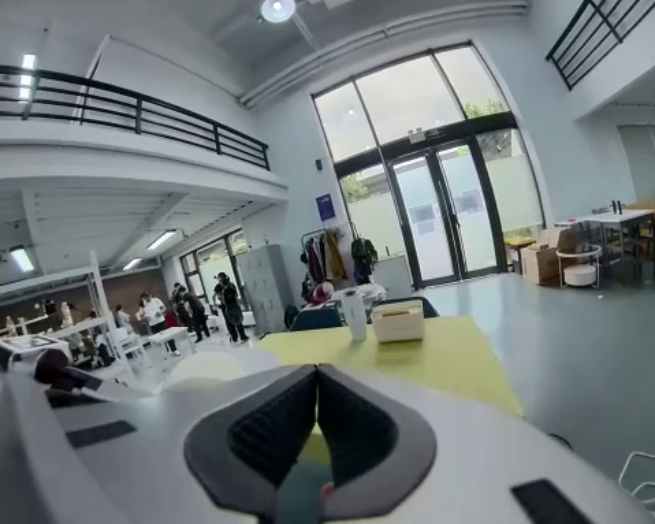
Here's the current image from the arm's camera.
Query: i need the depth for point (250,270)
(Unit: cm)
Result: 410.4
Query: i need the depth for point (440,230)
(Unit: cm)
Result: 339.0
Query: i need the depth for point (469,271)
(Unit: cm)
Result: 327.7
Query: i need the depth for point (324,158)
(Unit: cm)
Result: 370.1
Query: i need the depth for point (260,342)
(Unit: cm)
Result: 118.2
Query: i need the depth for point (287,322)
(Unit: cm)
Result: 320.5
